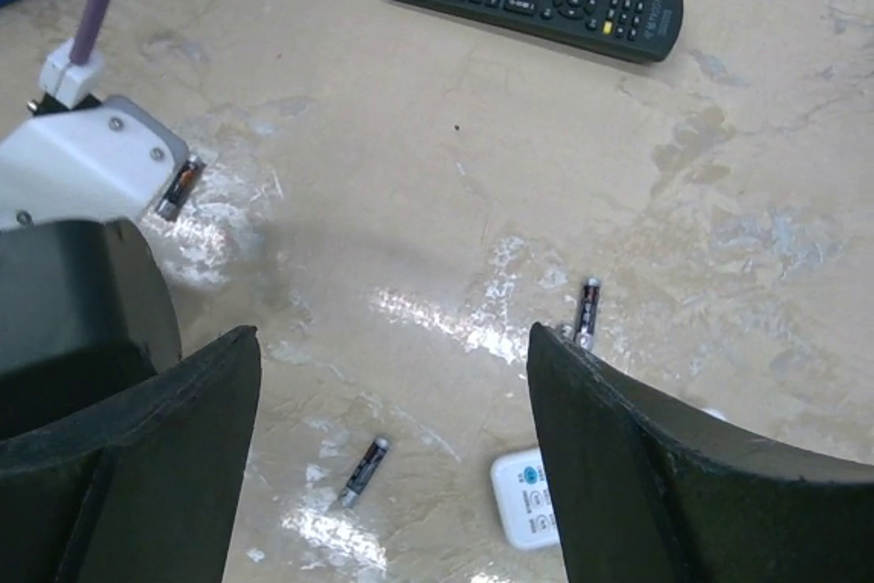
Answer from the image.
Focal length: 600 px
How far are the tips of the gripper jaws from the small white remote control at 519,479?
203 mm.
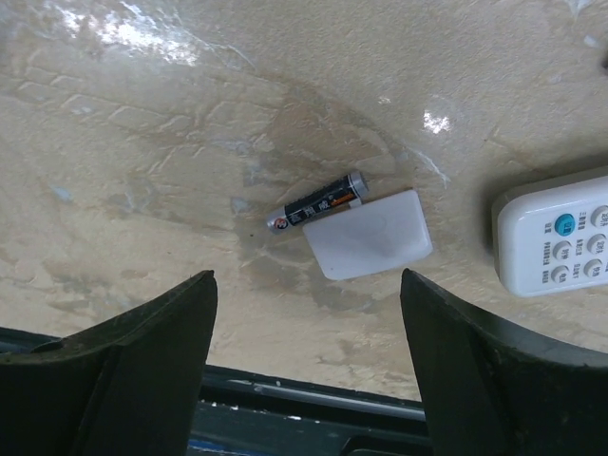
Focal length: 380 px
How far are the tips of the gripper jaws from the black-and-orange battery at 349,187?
40 mm.
